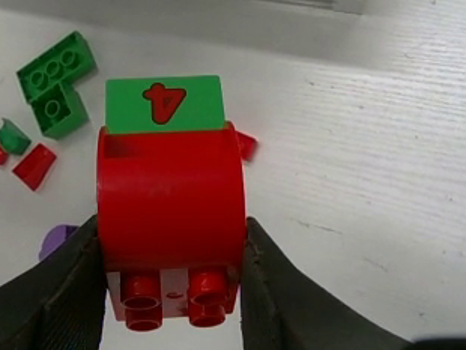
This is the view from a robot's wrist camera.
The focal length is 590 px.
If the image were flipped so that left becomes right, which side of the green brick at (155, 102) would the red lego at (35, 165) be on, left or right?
right
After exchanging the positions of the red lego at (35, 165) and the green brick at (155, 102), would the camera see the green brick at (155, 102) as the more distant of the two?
yes
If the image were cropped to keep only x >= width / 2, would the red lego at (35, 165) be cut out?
yes
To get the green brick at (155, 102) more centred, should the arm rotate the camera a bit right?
no
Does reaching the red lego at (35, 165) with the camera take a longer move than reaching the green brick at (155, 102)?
yes
